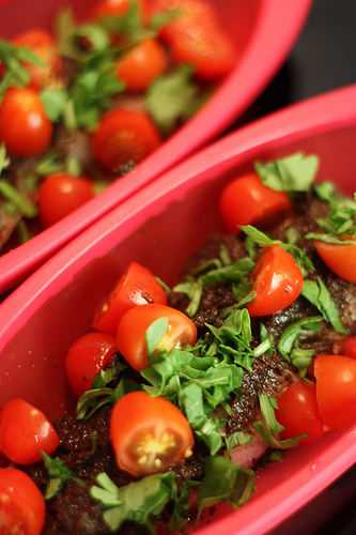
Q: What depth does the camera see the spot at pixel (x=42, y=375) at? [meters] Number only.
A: 0.403
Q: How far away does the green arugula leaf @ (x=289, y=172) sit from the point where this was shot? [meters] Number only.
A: 0.425
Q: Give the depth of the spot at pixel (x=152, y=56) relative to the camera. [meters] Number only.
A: 0.480
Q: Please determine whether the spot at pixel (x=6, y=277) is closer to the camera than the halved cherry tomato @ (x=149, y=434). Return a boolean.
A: False
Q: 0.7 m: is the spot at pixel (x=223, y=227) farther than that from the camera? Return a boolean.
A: False
